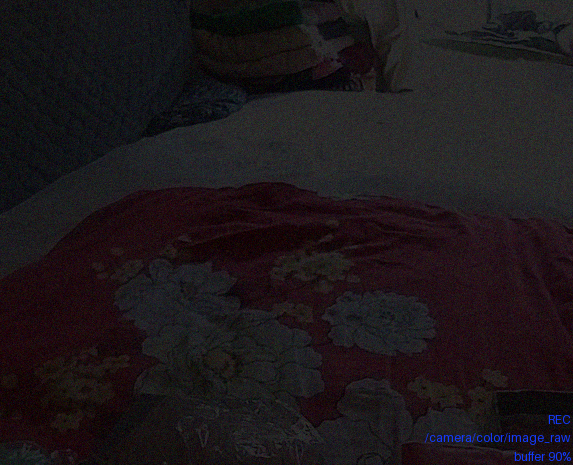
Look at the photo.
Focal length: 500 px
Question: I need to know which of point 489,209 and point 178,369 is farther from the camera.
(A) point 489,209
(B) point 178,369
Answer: (A)

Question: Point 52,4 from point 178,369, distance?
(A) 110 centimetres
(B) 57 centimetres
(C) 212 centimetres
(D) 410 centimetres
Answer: (A)

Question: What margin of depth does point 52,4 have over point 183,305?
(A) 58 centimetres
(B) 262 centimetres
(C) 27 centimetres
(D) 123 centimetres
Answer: (A)

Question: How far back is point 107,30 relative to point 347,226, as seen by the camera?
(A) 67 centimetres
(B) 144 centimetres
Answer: (A)

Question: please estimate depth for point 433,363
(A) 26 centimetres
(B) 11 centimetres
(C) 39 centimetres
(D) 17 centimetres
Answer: (C)

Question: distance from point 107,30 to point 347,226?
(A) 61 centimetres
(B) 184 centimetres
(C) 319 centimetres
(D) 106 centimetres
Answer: (D)

